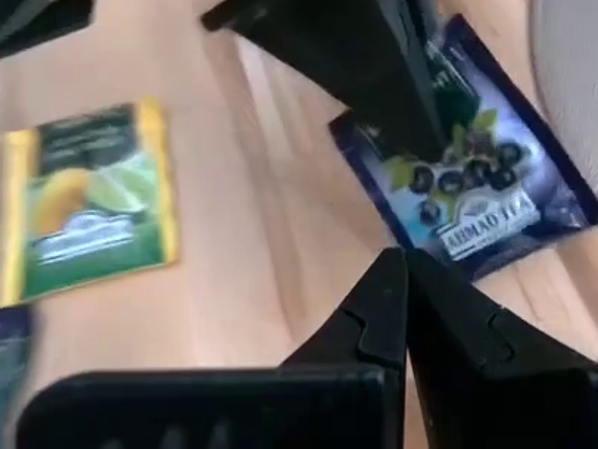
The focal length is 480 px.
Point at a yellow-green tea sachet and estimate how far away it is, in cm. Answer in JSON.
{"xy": [89, 227], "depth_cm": 18.5}
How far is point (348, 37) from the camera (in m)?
0.129
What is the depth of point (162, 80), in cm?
21.7
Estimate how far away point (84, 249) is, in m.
0.181
